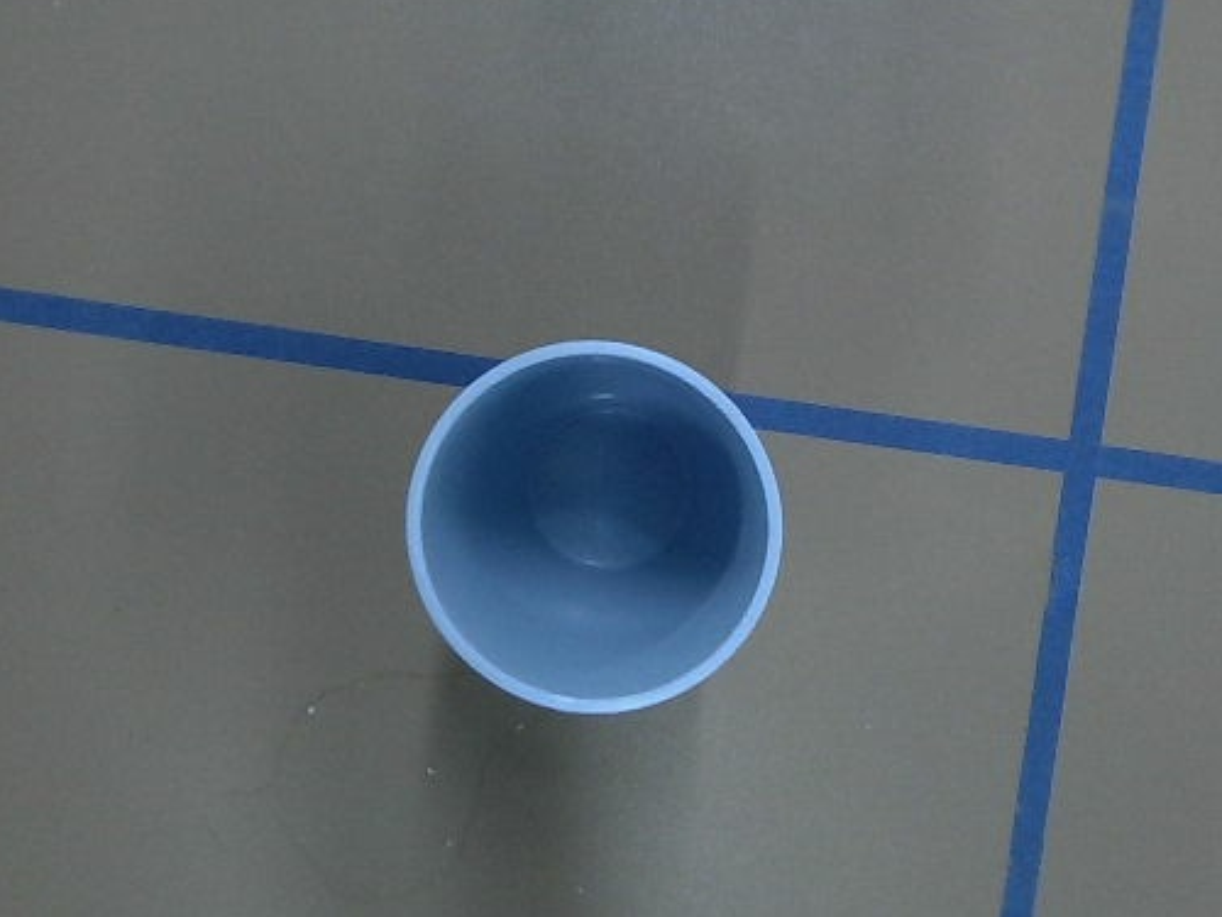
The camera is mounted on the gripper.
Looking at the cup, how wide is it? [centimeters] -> 8.0 cm
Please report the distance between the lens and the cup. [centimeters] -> 34.3 cm
